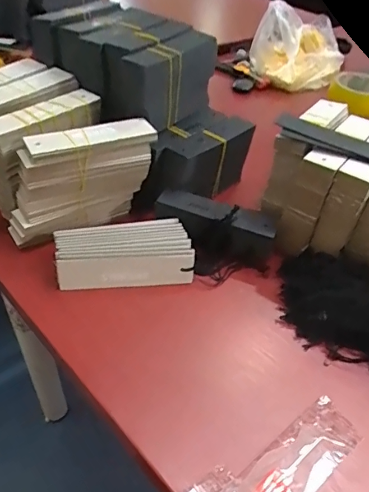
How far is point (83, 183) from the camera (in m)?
0.414
